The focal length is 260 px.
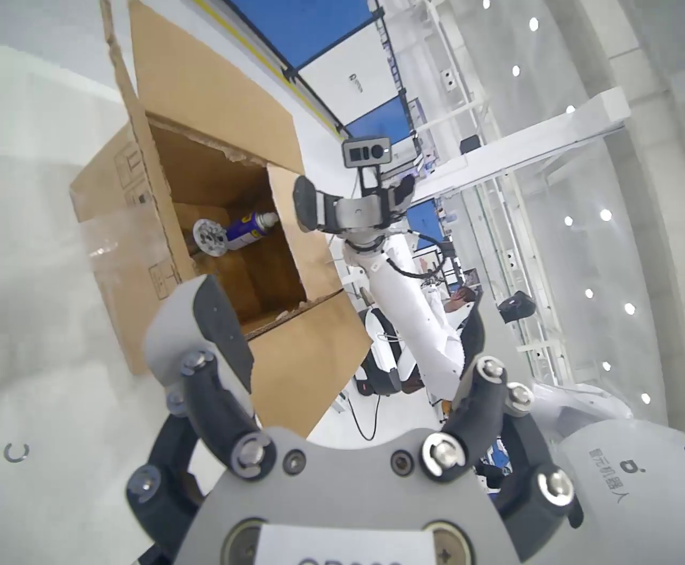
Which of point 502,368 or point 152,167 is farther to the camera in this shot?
point 152,167

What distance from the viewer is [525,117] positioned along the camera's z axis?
16.547 ft

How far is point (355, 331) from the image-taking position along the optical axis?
469 mm

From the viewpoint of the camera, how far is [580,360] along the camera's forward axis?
587.1 centimetres

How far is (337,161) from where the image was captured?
141.30 inches

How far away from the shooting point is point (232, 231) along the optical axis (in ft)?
1.437

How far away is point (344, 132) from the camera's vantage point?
4.026 meters

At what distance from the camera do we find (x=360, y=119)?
149.85 inches

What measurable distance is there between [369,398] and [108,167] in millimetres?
2379

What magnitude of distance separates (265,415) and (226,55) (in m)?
2.498

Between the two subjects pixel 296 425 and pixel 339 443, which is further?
pixel 339 443

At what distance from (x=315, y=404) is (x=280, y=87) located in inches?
120.11

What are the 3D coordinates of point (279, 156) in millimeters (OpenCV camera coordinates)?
(-117, -209, 418)

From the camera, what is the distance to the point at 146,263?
0.768ft

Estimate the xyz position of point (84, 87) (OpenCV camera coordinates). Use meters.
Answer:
(-0.364, -0.267, 0.313)

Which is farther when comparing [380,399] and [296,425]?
[380,399]

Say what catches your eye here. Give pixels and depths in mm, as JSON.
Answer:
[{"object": "round silver metal disc", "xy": [210, 240], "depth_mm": 393}, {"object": "blue spray can", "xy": [249, 227], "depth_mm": 423}]

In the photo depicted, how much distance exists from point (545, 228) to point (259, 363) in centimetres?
720.9
